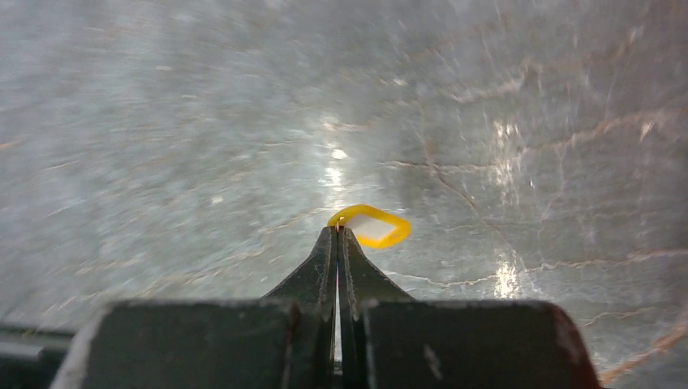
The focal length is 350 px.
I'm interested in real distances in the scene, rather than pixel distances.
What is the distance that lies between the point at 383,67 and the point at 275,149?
0.279 ft

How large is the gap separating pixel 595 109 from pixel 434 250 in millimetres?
112

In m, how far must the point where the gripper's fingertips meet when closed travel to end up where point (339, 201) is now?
0.08

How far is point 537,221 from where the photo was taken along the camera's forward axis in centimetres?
19.4

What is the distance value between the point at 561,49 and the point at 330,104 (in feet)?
0.41

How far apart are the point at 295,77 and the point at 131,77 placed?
0.417 feet

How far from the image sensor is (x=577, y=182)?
0.18 meters

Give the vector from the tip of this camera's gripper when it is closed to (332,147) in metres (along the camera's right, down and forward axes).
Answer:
(-0.004, -0.048, 0.068)

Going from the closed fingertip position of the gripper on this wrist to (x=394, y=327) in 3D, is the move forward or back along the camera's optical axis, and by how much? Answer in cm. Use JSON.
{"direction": "back", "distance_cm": 11.7}

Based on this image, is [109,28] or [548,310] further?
[109,28]

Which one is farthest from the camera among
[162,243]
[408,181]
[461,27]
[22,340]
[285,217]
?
[22,340]

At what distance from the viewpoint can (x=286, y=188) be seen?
0.765 ft

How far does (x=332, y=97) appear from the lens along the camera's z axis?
0.691 ft

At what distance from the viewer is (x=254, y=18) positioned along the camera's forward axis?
0.21 m

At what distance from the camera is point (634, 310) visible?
0.19 metres

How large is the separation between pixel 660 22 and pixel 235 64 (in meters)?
0.22

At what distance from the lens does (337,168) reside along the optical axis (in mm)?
220

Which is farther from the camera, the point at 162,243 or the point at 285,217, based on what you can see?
the point at 162,243

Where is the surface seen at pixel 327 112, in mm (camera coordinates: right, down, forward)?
(-9, -51, 213)

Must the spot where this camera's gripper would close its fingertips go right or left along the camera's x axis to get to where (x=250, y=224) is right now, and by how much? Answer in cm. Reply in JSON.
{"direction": "left", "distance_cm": 6.3}

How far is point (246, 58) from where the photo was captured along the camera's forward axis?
8.66 inches

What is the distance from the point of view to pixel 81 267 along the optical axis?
0.31 meters

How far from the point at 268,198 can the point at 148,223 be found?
0.11 m

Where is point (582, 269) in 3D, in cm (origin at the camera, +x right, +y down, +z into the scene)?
(13.4, 4.2, 19.3)

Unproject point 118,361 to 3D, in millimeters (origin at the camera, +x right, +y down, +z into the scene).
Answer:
(-20, 15, 31)

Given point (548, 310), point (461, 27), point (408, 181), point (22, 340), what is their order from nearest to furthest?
1. point (548, 310)
2. point (461, 27)
3. point (408, 181)
4. point (22, 340)

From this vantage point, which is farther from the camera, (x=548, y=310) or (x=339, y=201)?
(x=339, y=201)
